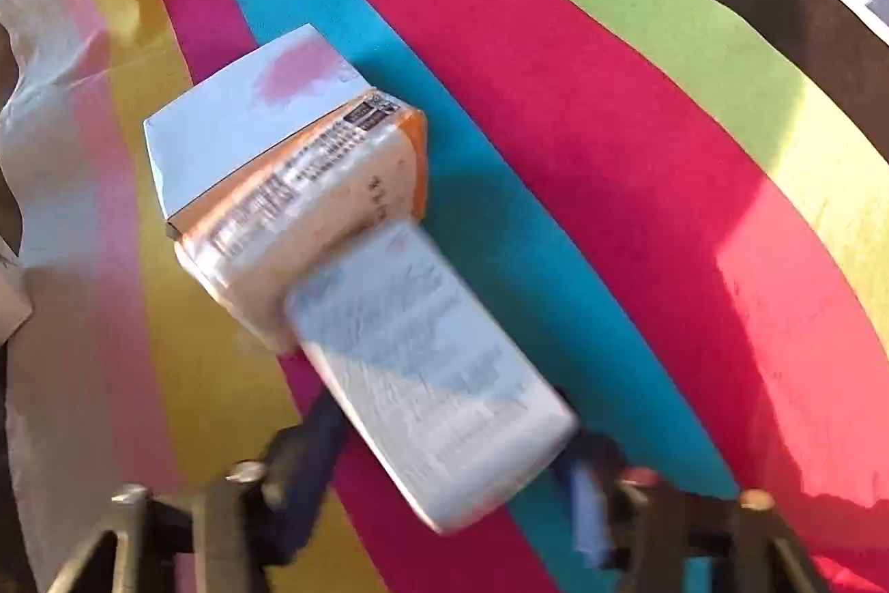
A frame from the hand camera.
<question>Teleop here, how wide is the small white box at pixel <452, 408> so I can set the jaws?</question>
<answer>3.4 centimeters, roughly.</answer>
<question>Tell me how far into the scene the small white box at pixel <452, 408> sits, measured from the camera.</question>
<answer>It's about 7.6 centimeters away.</answer>
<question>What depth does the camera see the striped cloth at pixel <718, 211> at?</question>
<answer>10.2 centimeters from the camera.</answer>
